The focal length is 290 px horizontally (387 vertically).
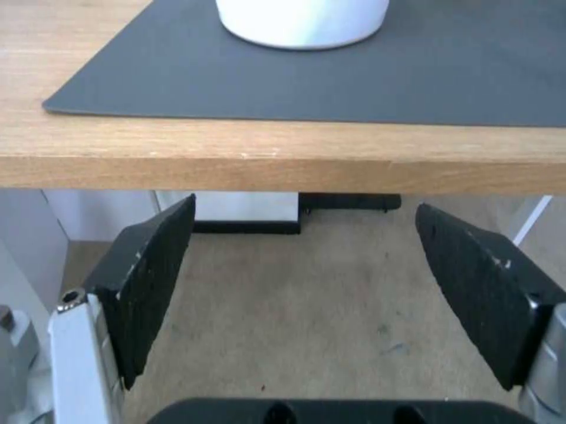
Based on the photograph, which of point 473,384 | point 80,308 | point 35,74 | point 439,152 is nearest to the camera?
point 80,308

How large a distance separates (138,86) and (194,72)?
4.7 centimetres

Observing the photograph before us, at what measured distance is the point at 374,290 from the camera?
1.067m

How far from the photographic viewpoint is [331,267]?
1127 mm

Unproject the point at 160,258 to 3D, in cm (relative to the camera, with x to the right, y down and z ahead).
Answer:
(-4.2, 1.2, 9.9)

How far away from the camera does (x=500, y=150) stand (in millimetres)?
188

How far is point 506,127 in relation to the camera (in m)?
0.204

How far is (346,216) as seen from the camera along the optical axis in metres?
1.270

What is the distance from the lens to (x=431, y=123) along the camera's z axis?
0.205 m

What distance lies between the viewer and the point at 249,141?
0.635 feet

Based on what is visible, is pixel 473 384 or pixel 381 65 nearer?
pixel 381 65

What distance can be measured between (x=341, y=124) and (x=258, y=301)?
0.901 meters

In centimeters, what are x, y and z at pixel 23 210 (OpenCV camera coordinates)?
(-93.8, -0.6, 102.9)

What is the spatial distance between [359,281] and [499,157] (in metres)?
0.945

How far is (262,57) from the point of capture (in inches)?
10.58

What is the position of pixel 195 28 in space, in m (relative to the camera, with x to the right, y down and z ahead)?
(-0.095, -0.153, 0.315)

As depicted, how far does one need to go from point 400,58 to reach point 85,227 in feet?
4.424

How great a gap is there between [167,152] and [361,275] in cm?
101.1

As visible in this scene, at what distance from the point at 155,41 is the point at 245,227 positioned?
93.9cm

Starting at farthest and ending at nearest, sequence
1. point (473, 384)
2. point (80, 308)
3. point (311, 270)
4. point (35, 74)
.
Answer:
point (311, 270) → point (473, 384) → point (35, 74) → point (80, 308)

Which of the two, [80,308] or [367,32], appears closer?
[80,308]

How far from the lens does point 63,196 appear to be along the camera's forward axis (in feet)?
3.703

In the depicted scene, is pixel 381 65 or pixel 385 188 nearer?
pixel 385 188
